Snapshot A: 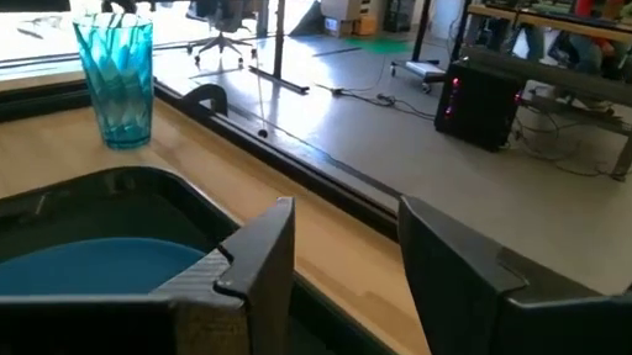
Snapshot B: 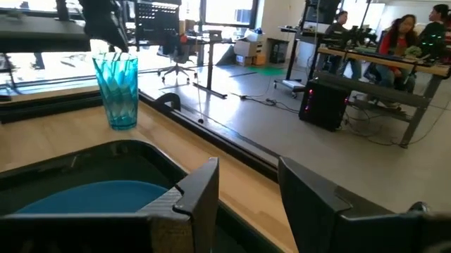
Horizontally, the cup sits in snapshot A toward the left.
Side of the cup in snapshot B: left.
